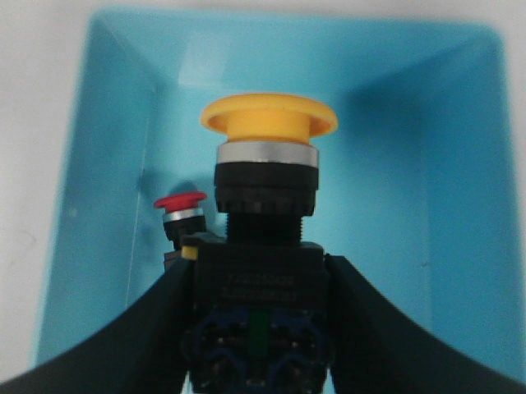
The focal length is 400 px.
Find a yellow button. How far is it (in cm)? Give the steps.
Position in the image: (252, 116)
Endpoints: (201, 115), (337, 120)
Apparent size = √((337 - 201)² + (120 - 115)²) = 136 px
Actual size ≈ 3.7 cm
Distance = focal length · actual size / apparent size = 400 · 3.7 / 136 = 10.9 cm
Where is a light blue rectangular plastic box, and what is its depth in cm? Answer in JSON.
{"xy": [417, 201], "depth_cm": 31.2}
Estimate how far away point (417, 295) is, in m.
0.302
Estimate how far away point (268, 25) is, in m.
0.244
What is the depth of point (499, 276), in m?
0.221
